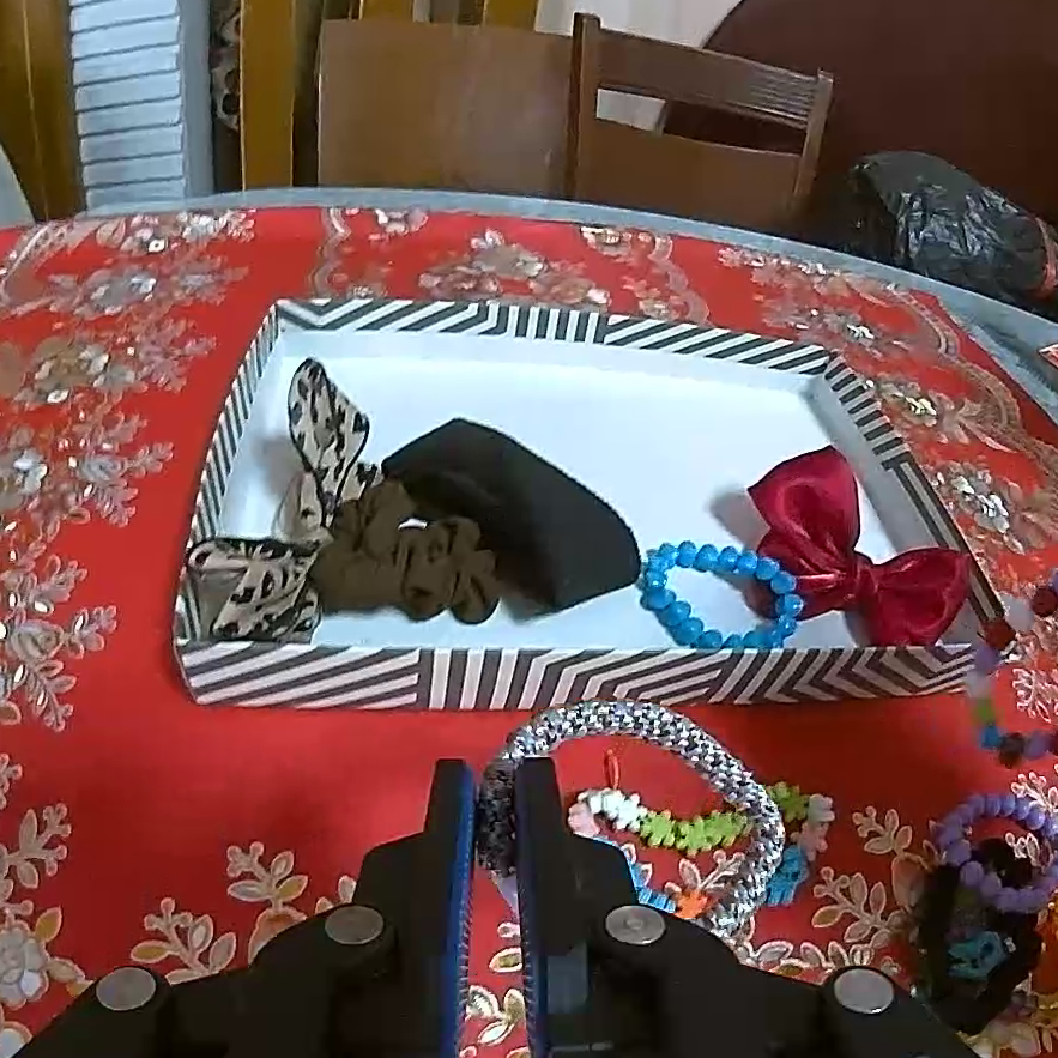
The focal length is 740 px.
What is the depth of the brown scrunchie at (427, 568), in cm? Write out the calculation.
Real size ~ 6.1 cm
Edges: (329, 541), (494, 560)
Size in pixels = sqrt((494 - 329)**2 + (560 - 541)**2) = 166 px
Depth = focal length * real size / size in pixels = 740 * 6.1 / 166 = 27.2 cm
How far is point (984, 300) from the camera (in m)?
0.681
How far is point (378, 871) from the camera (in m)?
0.095
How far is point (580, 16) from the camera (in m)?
0.731
